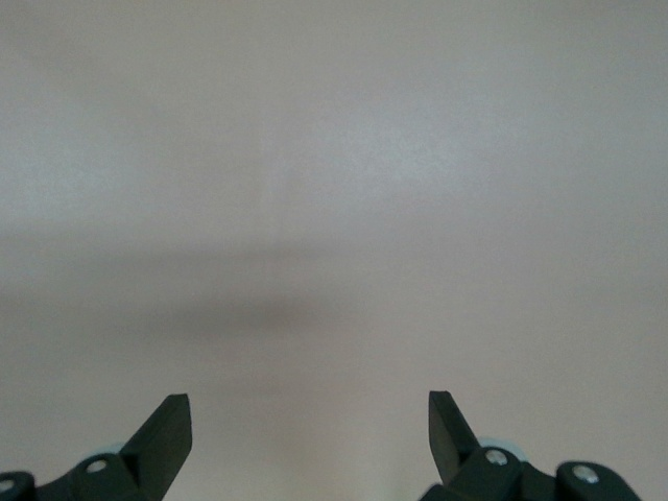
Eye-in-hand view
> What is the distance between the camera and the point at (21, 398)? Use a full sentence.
From the lens, the point at (21, 398) is about 64.4 cm away.
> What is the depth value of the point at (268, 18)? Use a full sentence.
Seen from the camera, the point at (268, 18) lies at a depth of 56.2 cm.
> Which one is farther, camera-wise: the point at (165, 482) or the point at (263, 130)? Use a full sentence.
Depth comparison of the point at (165, 482) and the point at (263, 130): the farther is the point at (263, 130).
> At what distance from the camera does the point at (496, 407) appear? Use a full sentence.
From the lens, the point at (496, 407) is about 64.0 cm away.
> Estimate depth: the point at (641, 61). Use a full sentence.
In camera coordinates, the point at (641, 61) has a depth of 56.5 cm.
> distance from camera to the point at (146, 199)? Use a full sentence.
From where the picture was taken, the point at (146, 199) is about 59.9 cm away.
